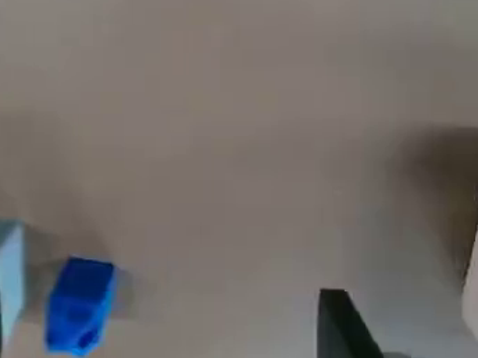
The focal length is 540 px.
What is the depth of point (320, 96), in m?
0.474
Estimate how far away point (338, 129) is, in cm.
48.1
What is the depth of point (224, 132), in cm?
48.2
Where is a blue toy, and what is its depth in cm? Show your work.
Position in the image: (78, 304)
Edges: (47, 301), (109, 313)
Apparent size = sqrt((109 - 47)**2 + (313 - 301)**2) = 63 px
True size ~ 5.5 cm
Depth = focal length * true size / apparent size = 540 * 5.5 / 63 = 47.1 cm
